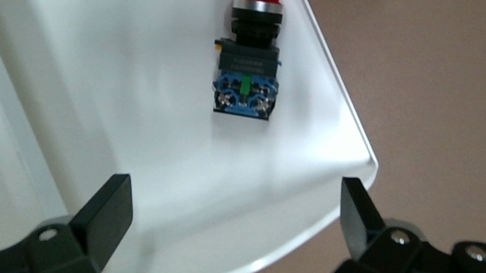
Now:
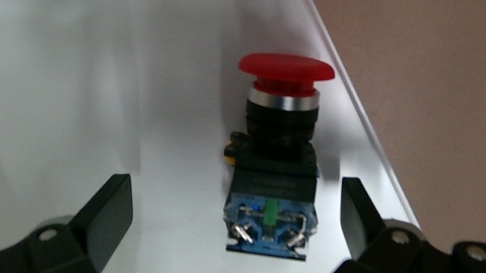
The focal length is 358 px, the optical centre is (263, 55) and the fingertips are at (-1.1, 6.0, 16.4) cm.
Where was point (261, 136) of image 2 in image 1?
[240, 30]
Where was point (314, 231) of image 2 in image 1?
[274, 99]
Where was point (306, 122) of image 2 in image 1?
[272, 21]
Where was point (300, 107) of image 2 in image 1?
[268, 10]
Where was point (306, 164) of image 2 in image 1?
[272, 52]
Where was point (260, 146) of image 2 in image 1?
[239, 38]
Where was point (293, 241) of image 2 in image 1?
[260, 106]
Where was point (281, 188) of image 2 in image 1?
[252, 66]
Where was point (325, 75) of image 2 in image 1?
out of view
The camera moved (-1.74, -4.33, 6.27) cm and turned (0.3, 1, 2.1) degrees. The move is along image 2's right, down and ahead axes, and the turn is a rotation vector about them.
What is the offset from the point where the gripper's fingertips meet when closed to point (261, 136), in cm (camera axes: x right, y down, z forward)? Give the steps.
Match in image 1: (240, 30)
Lens distortion: small
With the camera's turn undone = (240, 30) rotated by (-0.3, -1, -2.1) degrees = (233, 33)
Parallax in y = 33 - 136 = -103 px
Pixels from centre = 33 - 55 = -22 px
Depth = (focal length * move down - pixels from centre * move ahead) / parallax = (358 * (-4.33) - (-22) * 6.27) / (-103) = (-1550.14 - (-137.94)) / (-103) = -1412.2 / (-103) = 13.7 cm
Right of the camera = (x - centre x) * depth / focal length = (261 - 263) * 13.7 / 358 = -0.1 cm
Down from the camera = (y - centre y) * depth / focal length = (136 - 55) * 13.7 / 358 = 3.1 cm
Offset = (right, down, depth) - fingertips = (-0.1, 3.1, 13.7) - (-1.1, 6.0, 16.4) = (1.0, -2.9, -2.7) cm
Is that point where the fingertips would close? no
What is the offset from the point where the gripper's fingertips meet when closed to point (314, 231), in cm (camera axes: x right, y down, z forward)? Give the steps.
Match in image 1: (274, 99)
Lens distortion: small
With the camera's turn undone = (274, 99) rotated by (-0.3, -1, -2.1) degrees = (269, 101)
Parallax in y = 101 - 231 = -130 px
Pixels from centre = 101 - 55 = 46 px
Depth = (focal length * move down - pixels from centre * move ahead) / parallax = (358 * (-4.33) - 46 * 6.27) / (-130) = (-1550.14 - 288.42) / (-130) = -1838.56 / (-130) = 14.1 cm
Right of the camera = (x - centre x) * depth / focal length = (314 - 263) * 14.1 / 358 = 2.0 cm
Down from the camera = (y - centre y) * depth / focal length = (231 - 55) * 14.1 / 358 = 6.9 cm
Offset = (right, down, depth) - fingertips = (2.0, 6.9, 14.1) - (-1.1, 6.0, 16.4) = (3.1, 0.9, -2.3) cm
Is that point where the fingertips would close? maybe
